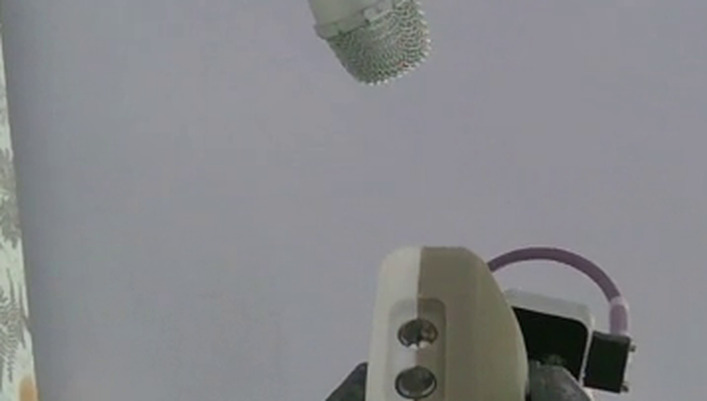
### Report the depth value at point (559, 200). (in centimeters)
Approximately 85.3 centimeters.

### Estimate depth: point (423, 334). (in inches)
About 4.4 inches from the camera.

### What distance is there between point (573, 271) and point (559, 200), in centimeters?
It's about 7.4 centimeters.

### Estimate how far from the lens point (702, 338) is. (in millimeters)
Maybe 844 millimeters.

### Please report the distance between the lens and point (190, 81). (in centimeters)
Roughly 86.9 centimeters.

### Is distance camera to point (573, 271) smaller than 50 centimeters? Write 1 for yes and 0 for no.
0

